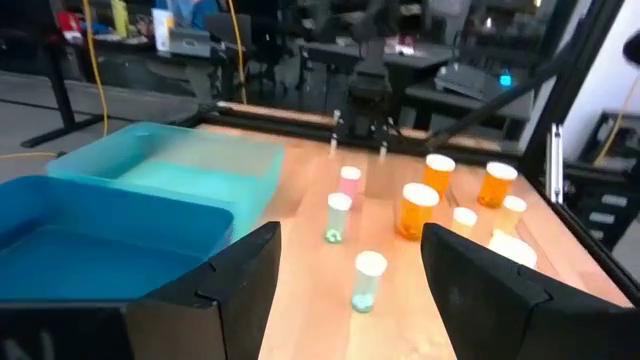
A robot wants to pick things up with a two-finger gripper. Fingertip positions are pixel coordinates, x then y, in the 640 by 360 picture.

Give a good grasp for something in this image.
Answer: [[342, 277], [390, 291]]

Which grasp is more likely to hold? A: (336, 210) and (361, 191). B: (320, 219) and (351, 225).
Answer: B

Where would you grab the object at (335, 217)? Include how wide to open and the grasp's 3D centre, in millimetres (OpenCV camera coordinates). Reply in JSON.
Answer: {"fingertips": [[318, 216], [355, 222]], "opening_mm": 47, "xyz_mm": [17, 46, 413]}

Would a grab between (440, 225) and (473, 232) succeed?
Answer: Yes

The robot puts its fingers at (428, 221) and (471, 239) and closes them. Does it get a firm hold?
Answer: No

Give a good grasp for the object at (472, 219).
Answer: [[440, 226], [477, 241]]

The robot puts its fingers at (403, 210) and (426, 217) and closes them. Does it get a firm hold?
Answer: No

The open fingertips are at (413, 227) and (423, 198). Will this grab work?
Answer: Yes

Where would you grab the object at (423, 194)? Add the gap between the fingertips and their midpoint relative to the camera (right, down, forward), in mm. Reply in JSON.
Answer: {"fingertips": [[392, 204], [440, 218]], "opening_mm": 66, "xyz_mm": [126, 38, 438]}

